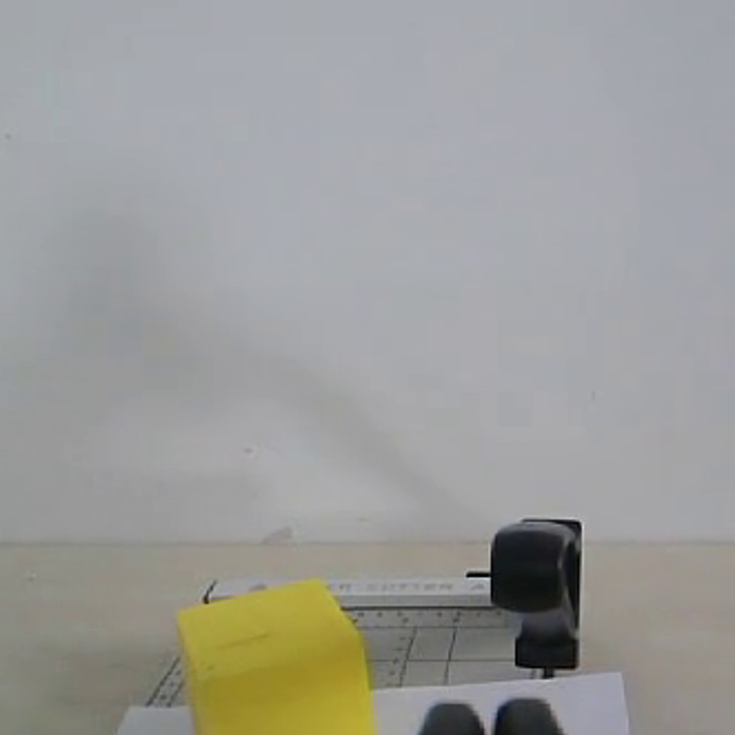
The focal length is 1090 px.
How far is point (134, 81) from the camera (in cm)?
61.3
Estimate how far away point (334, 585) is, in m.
0.57
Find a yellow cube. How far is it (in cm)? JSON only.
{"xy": [272, 656], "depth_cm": 40.3}
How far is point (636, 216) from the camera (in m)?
0.61
